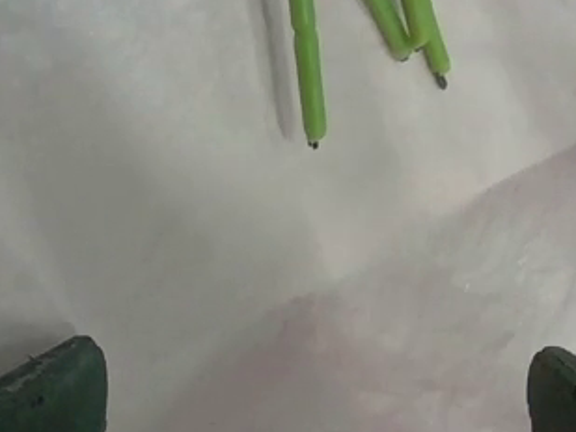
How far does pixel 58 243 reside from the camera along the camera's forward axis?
15.0 centimetres

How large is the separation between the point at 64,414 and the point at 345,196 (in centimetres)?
9.1

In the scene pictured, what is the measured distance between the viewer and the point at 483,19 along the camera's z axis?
0.211 meters

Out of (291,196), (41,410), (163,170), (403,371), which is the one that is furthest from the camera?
(403,371)

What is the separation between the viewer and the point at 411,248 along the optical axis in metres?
0.211

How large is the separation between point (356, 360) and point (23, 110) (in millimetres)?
106

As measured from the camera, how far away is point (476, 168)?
22.1 centimetres

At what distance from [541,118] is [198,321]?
0.403ft

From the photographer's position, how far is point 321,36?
18.1cm

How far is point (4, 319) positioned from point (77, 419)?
26mm

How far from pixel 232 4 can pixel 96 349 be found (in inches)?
2.88

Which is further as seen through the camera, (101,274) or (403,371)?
(403,371)

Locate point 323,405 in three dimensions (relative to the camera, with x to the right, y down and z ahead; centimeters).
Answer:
(0.9, 4.8, 20.2)

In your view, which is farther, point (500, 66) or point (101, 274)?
point (500, 66)

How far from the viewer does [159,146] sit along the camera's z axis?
160 millimetres

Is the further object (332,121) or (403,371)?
(403,371)

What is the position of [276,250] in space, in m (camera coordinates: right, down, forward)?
(-0.002, 0.008, 0.183)

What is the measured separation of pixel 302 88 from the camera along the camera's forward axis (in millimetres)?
174

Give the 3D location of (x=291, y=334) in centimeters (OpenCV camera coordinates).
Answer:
(0.1, 2.8, 19.1)

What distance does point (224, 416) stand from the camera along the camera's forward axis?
7.19 inches

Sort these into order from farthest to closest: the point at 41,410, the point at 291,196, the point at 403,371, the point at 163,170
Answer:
the point at 403,371
the point at 291,196
the point at 163,170
the point at 41,410

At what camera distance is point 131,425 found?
168 millimetres

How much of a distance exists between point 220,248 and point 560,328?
11.2cm
